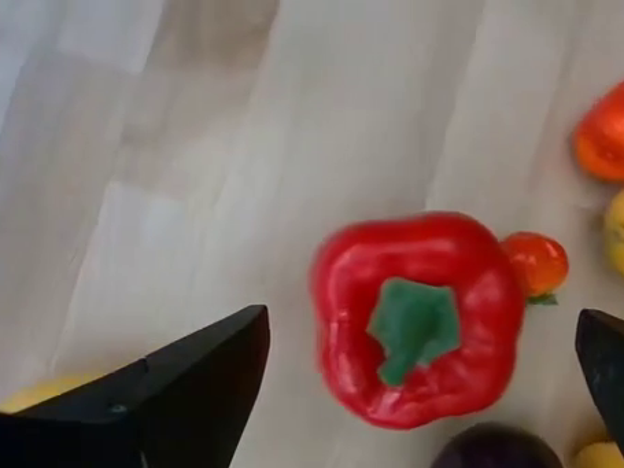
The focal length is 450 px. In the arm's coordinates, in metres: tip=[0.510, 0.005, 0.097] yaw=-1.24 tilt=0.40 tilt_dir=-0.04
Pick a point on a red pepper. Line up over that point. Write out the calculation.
Red pepper: pixel (418, 295)
Spot straight below the gripper: (389, 315)
Error right in the image ≈ 0.009 m
Error up in the image ≈ 0.005 m
Image right, in the arm's axes = (cos(yaw), sin(yaw)) = (cos(-1.24), sin(-1.24)) = (0.325, -0.946)
Image up, in the arm's axes = (-sin(yaw), cos(yaw)) = (0.946, 0.325)
Move = error right × image right + error up × image up = 0.009 × (0.325, -0.946) + 0.005 × (0.946, 0.325) = (0.008, -0.007) m
Goal = tip + move = (0.510, 0.005) + (0.008, -0.007) = (0.518, -0.002) m
Length of the move = √(0.008² + (-0.007)²) = 0.011 m
Lined up to begin with (within 0.02 m)? 0.011 < 0.02, so yes
